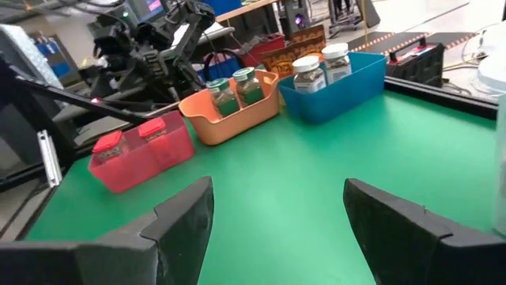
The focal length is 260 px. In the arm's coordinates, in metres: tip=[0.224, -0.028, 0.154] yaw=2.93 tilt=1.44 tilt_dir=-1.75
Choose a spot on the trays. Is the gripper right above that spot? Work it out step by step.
Trays: pixel (237, 123)
Going straight down, the gripper lands: below the image
Error right in the image ≈ -0.084 m
Error up in the image ≈ 0.379 m
Image right, in the arm's axes = (cos(yaw), sin(yaw)) = (cos(2.93), sin(2.93)) = (-0.978, 0.210)
Image up, in the arm's axes = (-sin(yaw), cos(yaw)) = (-0.210, -0.978)
Move = error right * image right + error up * image up = -0.084 * (-0.978, 0.210) + 0.379 * (-0.210, -0.978) = (0.003, -0.388) m
Target = tip + move = (0.224, -0.028) + (0.003, -0.388) = (0.227, -0.416) m
Distance to move = sqrt(0.003^2 + (-0.388)^2) = 0.388 m
Lined up (within 0.02 m)? 0.388 >= 0.02, so no
